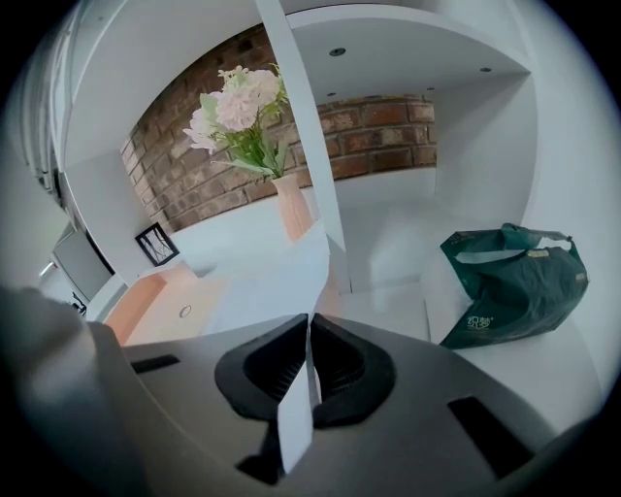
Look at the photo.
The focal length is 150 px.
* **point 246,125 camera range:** 11.7 cm
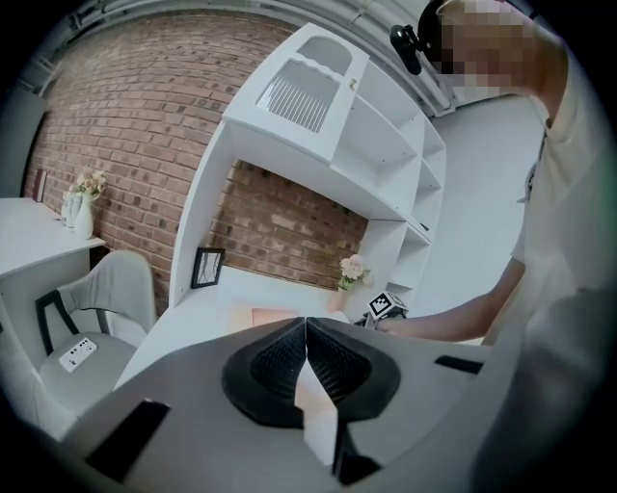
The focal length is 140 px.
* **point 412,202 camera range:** 52.9 cm
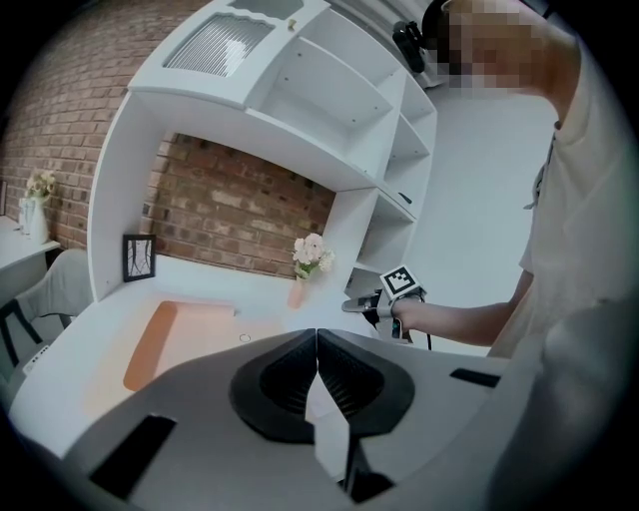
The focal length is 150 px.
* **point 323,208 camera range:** 71.6 cm
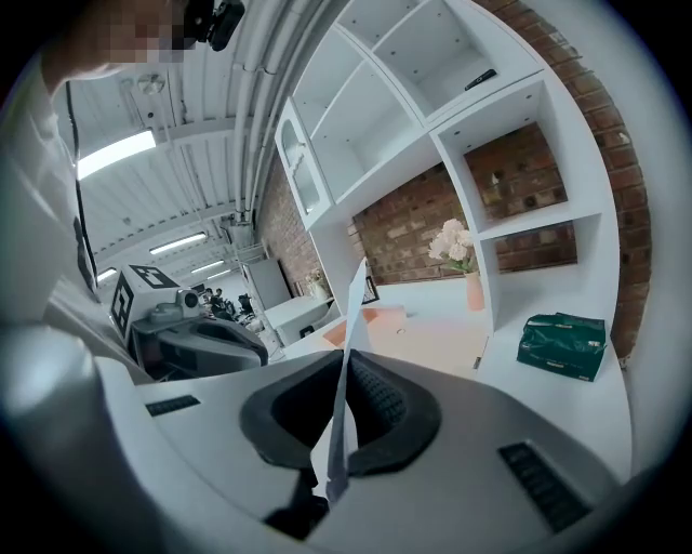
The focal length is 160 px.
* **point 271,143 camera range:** 150.7 cm
